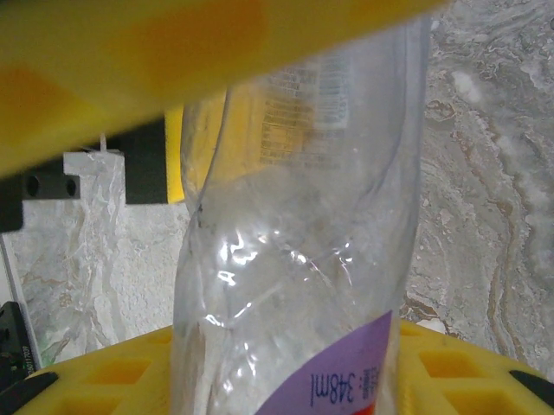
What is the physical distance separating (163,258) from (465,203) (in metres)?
0.260

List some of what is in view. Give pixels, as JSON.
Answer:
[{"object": "clear plastic bottle", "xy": [294, 258]}]

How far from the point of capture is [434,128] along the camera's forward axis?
0.247 meters

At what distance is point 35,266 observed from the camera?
0.419 metres

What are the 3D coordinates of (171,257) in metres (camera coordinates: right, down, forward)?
(-0.101, 0.047, 0.319)

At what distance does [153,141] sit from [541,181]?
22.2 centimetres

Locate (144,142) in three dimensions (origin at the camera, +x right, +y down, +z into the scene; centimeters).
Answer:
(-5.1, -2.5, 12.8)

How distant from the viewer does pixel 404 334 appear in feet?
0.262

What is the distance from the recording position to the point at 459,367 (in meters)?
0.070

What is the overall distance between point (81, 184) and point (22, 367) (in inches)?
8.56

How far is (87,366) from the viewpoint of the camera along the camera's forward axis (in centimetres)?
6.7

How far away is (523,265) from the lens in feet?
0.634

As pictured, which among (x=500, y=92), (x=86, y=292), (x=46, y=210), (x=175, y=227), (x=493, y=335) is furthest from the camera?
(x=46, y=210)

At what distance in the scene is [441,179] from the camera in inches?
9.15

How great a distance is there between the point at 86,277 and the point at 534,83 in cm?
43.8

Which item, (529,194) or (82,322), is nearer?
(529,194)

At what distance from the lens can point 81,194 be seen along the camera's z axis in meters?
0.432

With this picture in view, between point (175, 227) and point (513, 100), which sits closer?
point (513, 100)
